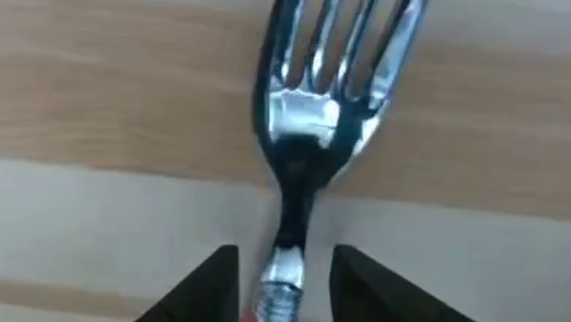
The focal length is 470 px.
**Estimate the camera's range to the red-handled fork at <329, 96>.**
Approx. 0.09 m.

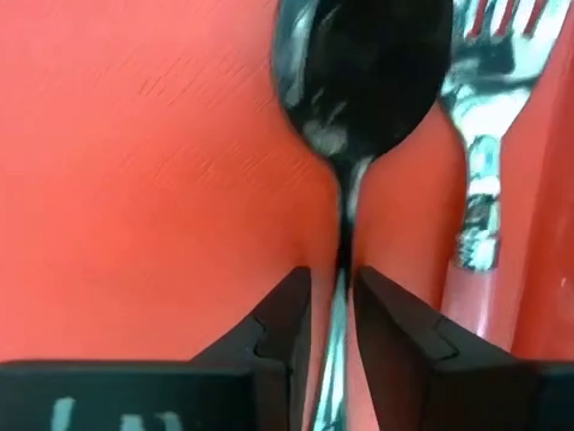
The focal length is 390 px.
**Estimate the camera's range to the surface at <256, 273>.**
Approx. 0.11 m.

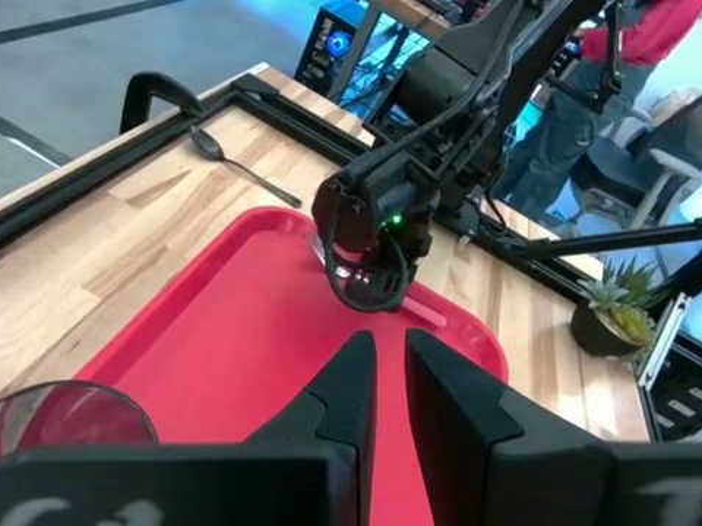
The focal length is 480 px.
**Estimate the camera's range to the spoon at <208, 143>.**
Approx. 0.62 m.

